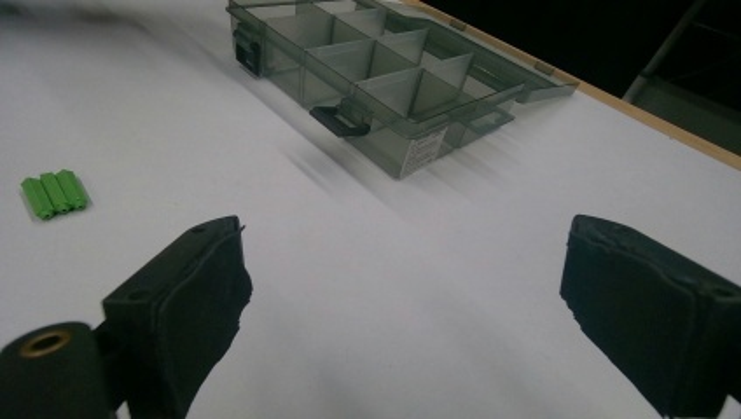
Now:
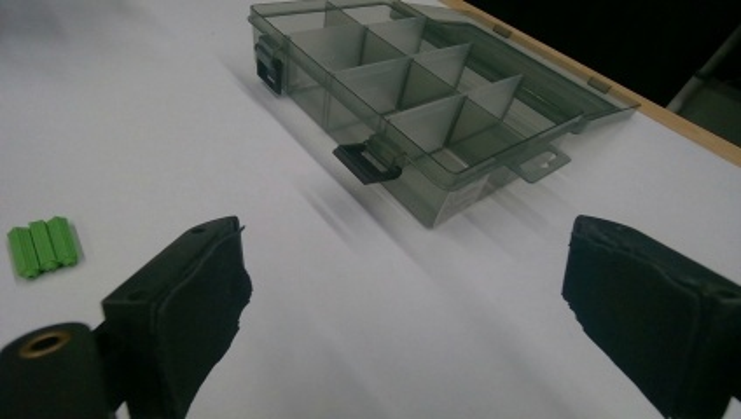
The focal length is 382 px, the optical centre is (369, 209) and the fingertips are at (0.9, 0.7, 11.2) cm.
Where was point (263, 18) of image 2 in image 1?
[241, 8]
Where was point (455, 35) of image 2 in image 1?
[414, 26]
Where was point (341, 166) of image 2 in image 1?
[316, 127]
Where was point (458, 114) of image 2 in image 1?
[418, 84]
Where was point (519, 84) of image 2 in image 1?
[471, 62]
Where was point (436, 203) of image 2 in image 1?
[400, 156]
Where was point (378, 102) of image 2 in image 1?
[348, 75]
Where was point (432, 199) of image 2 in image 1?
[398, 155]
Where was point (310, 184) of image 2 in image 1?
[290, 146]
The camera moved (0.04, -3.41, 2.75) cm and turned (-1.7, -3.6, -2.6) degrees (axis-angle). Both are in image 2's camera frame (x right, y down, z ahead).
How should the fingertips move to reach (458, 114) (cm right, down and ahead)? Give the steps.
Same point in image 1: (418, 84)
Lens distortion: small
Without the rotation = (418, 84) rotated by (1.7, 3.6, 2.6) degrees = (449, 73)
Disparity in y = 73 - 114 = -41 px
Pixels from centre = 73 - 209 = -136 px
Depth = (focal length * move down - pixels from centre * move ahead) / disparity = (382 * (-3.41) - (-136) * 2.75) / (-41) = (-1302.62 - (-374)) / (-41) = -928.62 / (-41) = 22.6 cm
Right of the camera = (x - centre x) * depth / focal length = (458 - 369) * 22.6 / 382 = 5.3 cm
Down from the camera = (y - centre y) * depth / focal length = (114 - 209) * 22.6 / 382 = -5.6 cm
Offset = (right, down, depth) - fingertips = (5.3, -5.6, 22.6) - (0.9, 0.7, 11.2) = (4.4, -6.3, 11.4) cm
Between the fingers? no
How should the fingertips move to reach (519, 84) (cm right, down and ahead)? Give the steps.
Same point in image 1: (471, 62)
Lens distortion: small
Without the rotation = (471, 62) rotated by (1.7, 3.6, 2.6) degrees = (506, 51)
Disparity in y = 51 - 84 = -33 px
Pixels from centre = 51 - 209 = -158 px
Depth = (focal length * move down - pixels from centre * move ahead) / disparity = (382 * (-3.41) - (-158) * 2.75) / (-33) = (-1302.62 - (-434.5)) / (-33) = -868.12 / (-33) = 26.3 cm
Right of the camera = (x - centre x) * depth / focal length = (519 - 369) * 26.3 / 382 = 10.3 cm
Down from the camera = (y - centre y) * depth / focal length = (84 - 209) * 26.3 / 382 = -8.6 cm
Offset = (right, down, depth) - fingertips = (10.3, -8.6, 26.3) - (0.9, 0.7, 11.2) = (9.4, -9.3, 15.1) cm
Between the fingers? no
